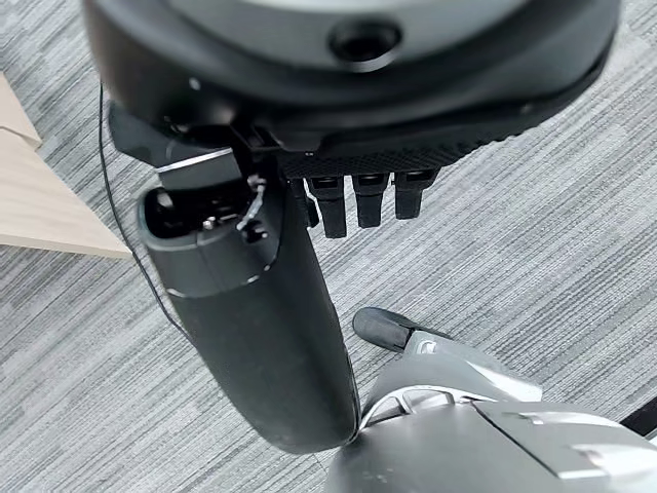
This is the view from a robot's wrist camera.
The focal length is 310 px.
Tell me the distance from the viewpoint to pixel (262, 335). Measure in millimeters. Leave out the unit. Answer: 64
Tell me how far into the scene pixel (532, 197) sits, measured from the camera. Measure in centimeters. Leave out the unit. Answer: 54.8
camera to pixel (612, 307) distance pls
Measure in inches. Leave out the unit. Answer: 20.5
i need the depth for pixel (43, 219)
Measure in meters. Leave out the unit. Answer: 0.494
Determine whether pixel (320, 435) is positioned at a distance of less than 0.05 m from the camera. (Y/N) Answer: N
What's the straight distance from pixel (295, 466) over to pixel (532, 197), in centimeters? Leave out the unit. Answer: 65.6
